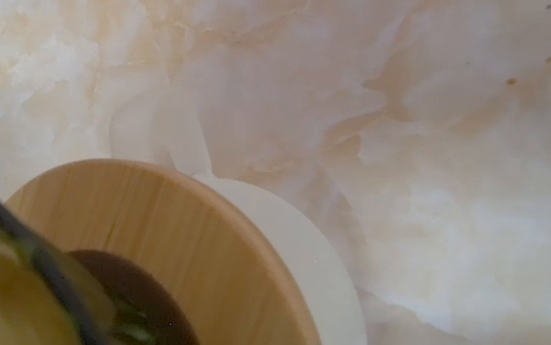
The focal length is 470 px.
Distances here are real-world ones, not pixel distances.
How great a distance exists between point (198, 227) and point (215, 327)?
0.019m

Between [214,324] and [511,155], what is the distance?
0.120 metres

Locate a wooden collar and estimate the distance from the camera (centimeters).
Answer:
(250, 308), 9.6 centimeters

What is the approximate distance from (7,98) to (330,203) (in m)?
0.175

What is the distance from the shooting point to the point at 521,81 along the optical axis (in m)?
0.179

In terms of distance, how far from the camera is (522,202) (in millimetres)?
179

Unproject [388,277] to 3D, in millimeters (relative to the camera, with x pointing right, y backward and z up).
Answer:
(35, -187, -33)

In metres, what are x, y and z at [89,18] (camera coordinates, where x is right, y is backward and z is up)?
(-0.091, -0.219, 0.072)

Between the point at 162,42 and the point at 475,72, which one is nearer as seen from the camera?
the point at 475,72

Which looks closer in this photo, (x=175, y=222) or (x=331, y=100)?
(x=175, y=222)

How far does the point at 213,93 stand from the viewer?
0.665 feet

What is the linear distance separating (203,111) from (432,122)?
0.271ft

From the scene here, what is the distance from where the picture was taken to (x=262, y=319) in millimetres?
95

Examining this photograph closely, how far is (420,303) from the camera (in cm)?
18.4

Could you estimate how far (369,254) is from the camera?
18.8cm

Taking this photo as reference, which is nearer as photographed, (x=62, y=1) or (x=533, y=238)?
(x=533, y=238)

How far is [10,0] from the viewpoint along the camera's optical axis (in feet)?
0.764

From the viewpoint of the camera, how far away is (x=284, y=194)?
195 millimetres
